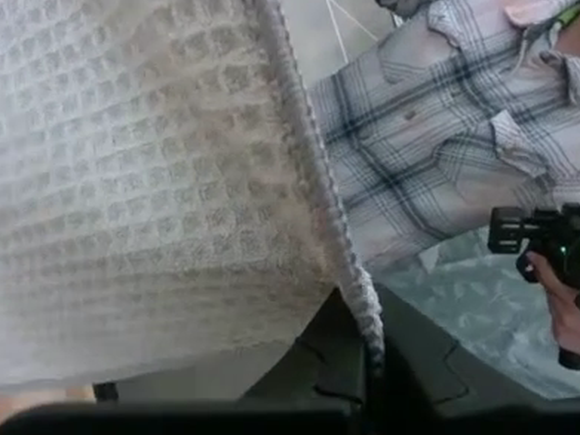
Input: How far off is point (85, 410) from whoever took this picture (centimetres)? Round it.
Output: 4 centimetres
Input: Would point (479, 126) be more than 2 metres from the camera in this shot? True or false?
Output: false
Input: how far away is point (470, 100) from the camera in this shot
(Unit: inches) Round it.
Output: 29 inches
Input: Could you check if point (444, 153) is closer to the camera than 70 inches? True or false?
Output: true
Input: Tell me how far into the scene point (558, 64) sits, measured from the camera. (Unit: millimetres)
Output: 676 millimetres
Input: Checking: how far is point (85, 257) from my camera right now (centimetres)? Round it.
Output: 15 centimetres
